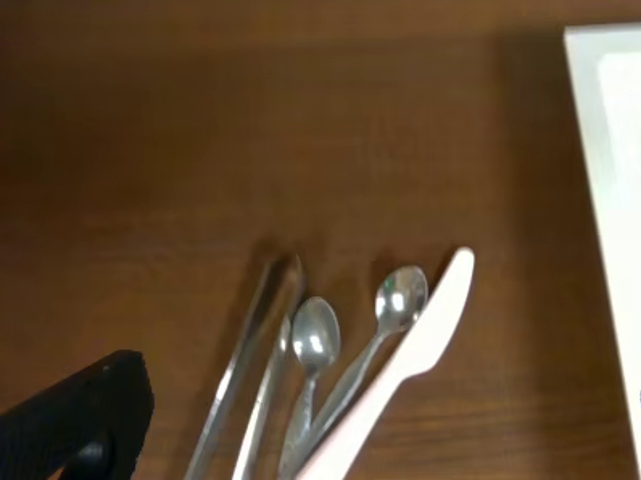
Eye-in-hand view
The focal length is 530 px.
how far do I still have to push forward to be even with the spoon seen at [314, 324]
16cm
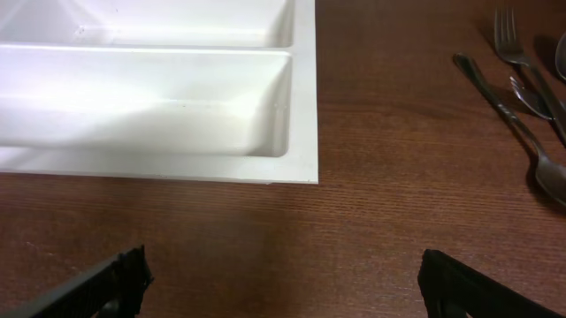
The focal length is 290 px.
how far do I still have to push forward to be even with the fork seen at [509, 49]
24cm
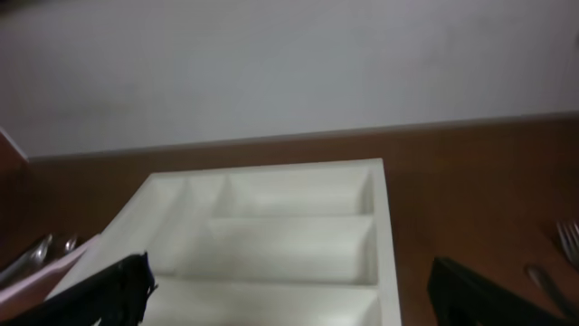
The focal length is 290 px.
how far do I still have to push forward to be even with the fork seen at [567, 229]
22cm
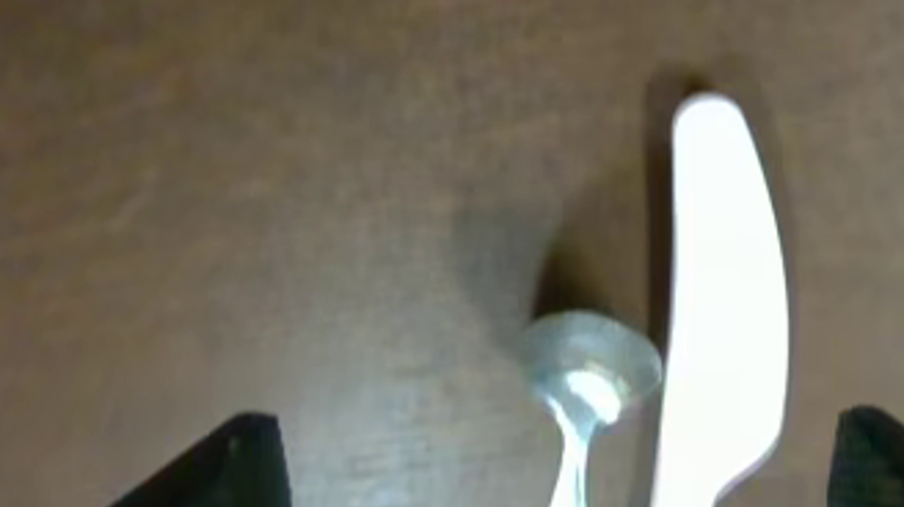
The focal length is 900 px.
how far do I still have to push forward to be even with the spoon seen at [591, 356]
6cm
